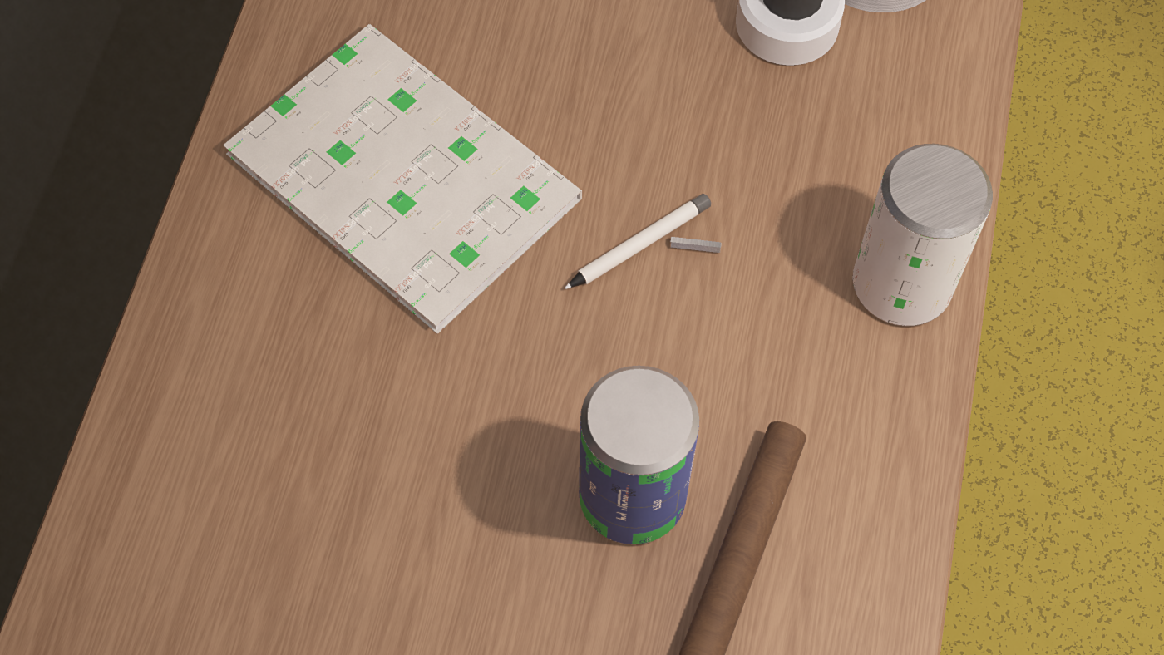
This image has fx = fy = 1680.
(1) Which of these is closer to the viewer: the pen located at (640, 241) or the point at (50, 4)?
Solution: The pen located at (640, 241).
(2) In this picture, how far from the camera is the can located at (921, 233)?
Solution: Approximately 38.9 inches.
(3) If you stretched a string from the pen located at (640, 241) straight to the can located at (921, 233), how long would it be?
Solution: Approximately 7.9 inches.
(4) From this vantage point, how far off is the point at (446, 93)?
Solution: Approximately 45.6 inches.
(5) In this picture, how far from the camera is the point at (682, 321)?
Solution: Approximately 43.0 inches.
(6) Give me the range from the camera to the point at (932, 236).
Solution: Approximately 38.8 inches.
